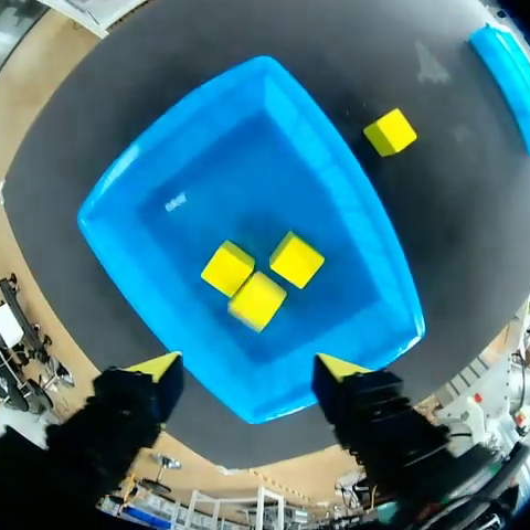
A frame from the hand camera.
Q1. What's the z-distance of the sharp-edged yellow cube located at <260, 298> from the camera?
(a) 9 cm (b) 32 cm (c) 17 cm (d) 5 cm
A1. (c)

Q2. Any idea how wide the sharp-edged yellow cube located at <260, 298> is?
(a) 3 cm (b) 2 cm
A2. (a)

